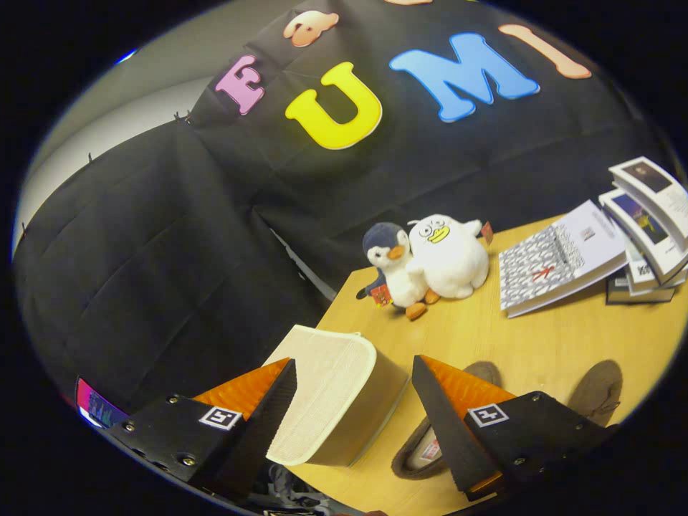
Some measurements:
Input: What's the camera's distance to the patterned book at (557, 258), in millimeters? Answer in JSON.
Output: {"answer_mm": 271}
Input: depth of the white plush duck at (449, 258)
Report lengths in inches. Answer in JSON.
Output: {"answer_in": 16.7}
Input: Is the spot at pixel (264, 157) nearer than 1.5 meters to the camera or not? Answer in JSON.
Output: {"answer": true}
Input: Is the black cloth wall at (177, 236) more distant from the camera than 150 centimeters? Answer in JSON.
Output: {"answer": false}
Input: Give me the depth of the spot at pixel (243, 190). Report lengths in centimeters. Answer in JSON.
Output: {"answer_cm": 106.0}
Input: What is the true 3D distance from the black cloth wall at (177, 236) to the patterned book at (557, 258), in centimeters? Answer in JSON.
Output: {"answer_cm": 124.4}
